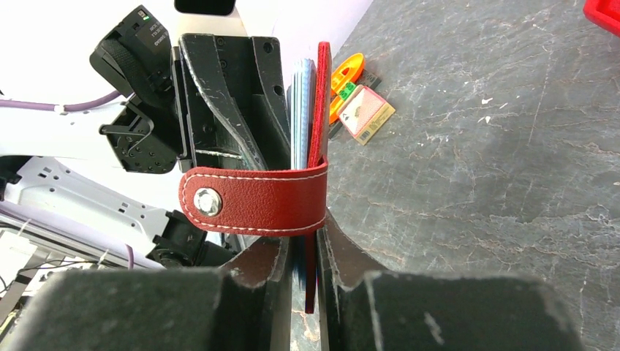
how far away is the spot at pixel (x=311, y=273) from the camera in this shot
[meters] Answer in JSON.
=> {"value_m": 0.115}
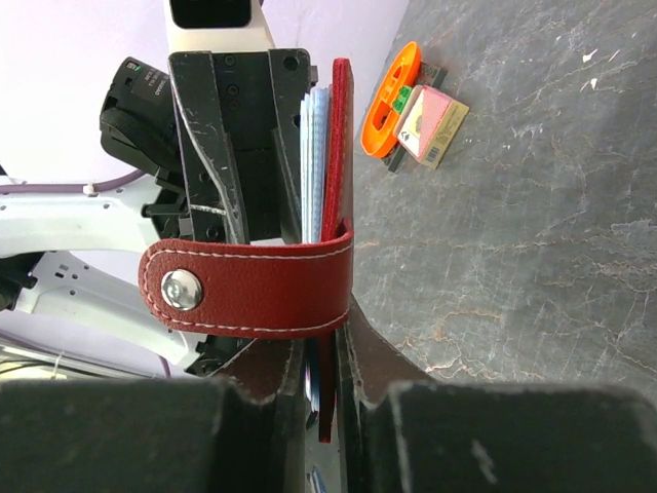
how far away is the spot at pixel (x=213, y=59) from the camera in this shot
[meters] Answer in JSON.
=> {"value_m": 0.226}
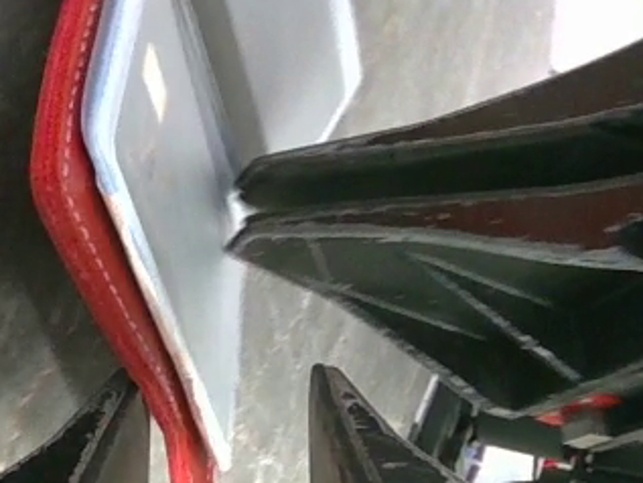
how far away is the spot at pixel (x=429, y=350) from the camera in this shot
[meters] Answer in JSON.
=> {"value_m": 0.203}
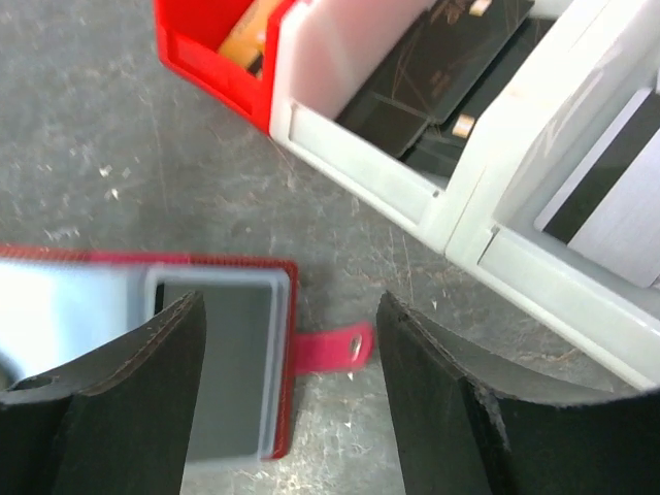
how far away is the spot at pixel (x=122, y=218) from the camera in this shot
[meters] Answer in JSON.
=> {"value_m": 0.314}
